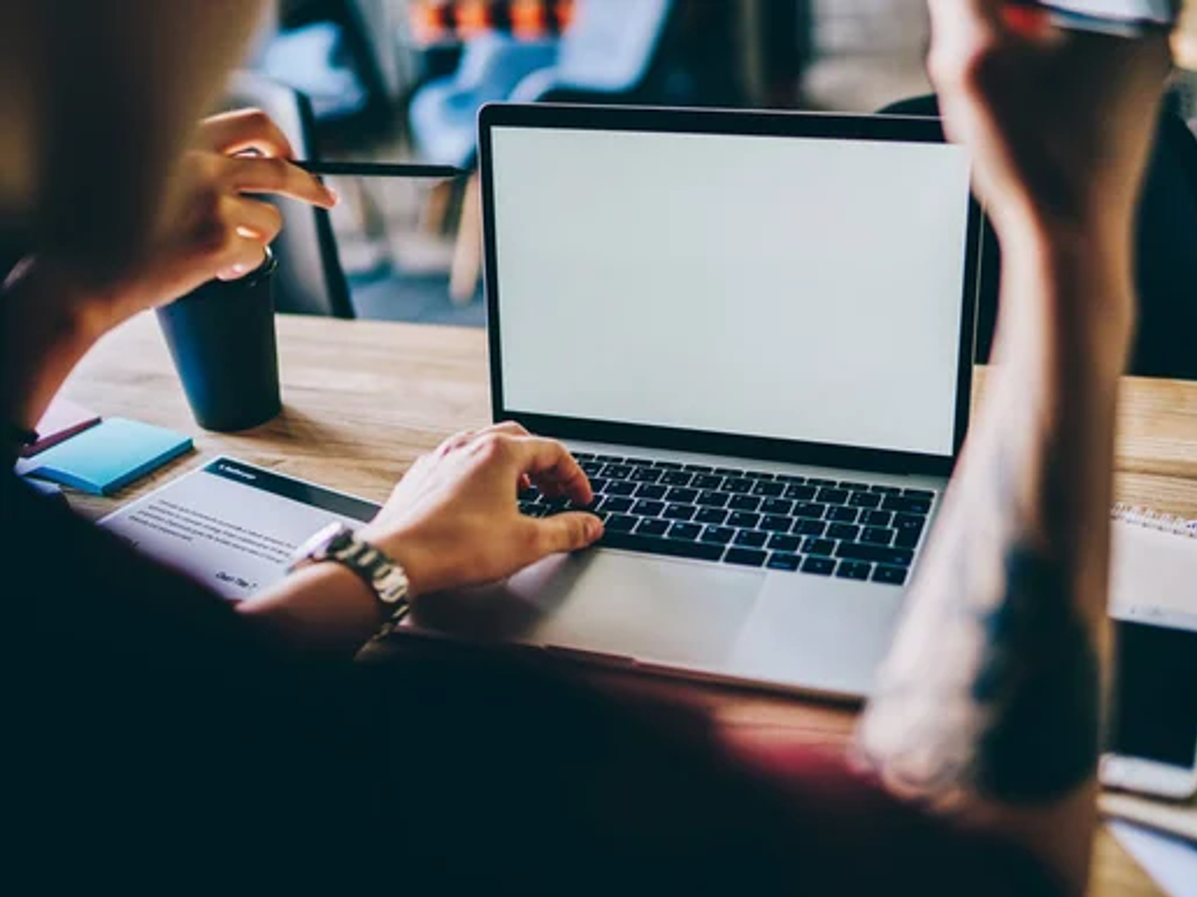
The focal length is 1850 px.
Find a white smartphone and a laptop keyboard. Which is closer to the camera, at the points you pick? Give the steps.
White smartphone: pixel (1160, 700), depth ~ 86.0 cm
Laptop keyboard: pixel (751, 519), depth ~ 104.1 cm
Comparison: 86.0 < 104.1
Closer: white smartphone
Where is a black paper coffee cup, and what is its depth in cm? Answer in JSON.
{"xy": [228, 352], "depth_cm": 118.8}
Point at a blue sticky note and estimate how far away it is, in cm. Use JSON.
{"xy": [110, 456], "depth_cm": 115.2}
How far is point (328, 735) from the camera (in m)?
0.722
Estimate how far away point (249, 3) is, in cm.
80.7
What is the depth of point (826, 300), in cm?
106.9
